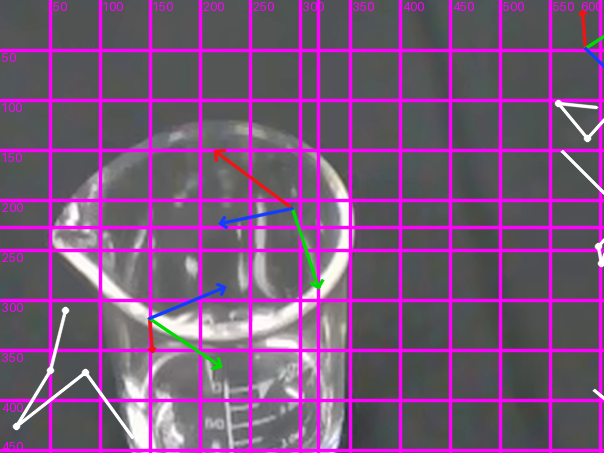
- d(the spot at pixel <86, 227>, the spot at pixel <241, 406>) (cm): 6
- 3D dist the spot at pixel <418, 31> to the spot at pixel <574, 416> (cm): 17
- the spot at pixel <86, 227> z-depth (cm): 37
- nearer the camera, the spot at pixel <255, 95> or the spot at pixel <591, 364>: spot at pixel <591, 364>
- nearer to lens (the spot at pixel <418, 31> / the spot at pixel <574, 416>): spot at pixel <574, 416>
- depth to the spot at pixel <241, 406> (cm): 37
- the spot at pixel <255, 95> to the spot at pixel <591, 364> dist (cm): 15
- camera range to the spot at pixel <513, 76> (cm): 52
